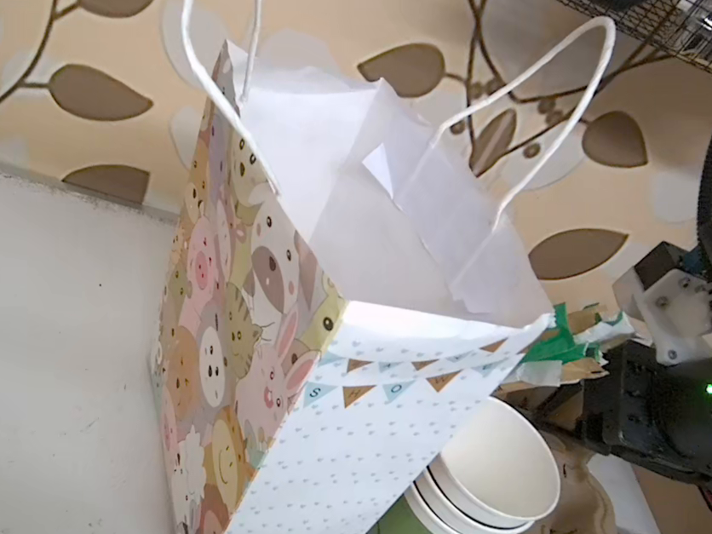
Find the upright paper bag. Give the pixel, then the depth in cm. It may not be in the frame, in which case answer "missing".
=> (319, 458), 28.7 cm
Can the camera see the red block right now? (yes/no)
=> No
